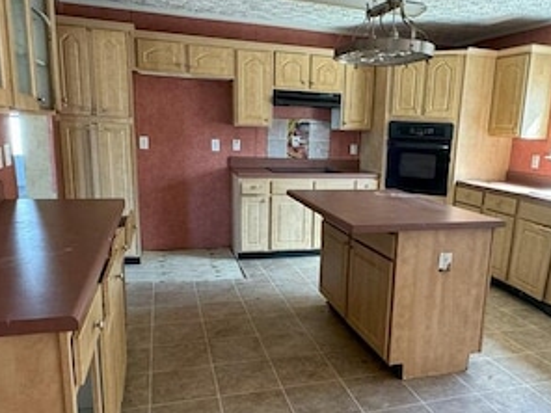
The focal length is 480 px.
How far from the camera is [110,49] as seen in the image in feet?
14.9

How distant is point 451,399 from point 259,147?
3600 millimetres

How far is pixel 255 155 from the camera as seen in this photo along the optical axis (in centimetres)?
543

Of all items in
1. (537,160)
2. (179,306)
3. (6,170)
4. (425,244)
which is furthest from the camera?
(537,160)

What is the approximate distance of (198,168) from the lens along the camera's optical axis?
5318mm

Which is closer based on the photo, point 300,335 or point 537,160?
point 300,335

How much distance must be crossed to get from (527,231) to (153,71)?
12.0ft

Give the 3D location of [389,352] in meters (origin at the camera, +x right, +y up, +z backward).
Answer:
(0.65, -0.82, -2.57)

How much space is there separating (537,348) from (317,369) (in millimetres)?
1503

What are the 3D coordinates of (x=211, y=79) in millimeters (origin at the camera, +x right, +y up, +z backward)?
(-599, 1257, -5057)

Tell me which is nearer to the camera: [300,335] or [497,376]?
[497,376]

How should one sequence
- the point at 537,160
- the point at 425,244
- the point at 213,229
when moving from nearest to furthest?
the point at 425,244, the point at 537,160, the point at 213,229

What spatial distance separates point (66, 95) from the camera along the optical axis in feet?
14.7

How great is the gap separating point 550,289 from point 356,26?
3.19 meters

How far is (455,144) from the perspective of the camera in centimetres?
468

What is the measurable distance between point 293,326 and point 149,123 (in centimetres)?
282

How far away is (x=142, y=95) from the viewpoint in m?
5.08

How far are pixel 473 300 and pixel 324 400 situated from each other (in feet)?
3.36

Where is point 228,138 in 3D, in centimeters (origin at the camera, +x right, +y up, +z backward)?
(-46, 71, -533)

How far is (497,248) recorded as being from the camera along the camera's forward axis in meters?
4.12

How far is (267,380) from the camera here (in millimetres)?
2619

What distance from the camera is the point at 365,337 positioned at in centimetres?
288

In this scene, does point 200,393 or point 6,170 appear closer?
point 200,393
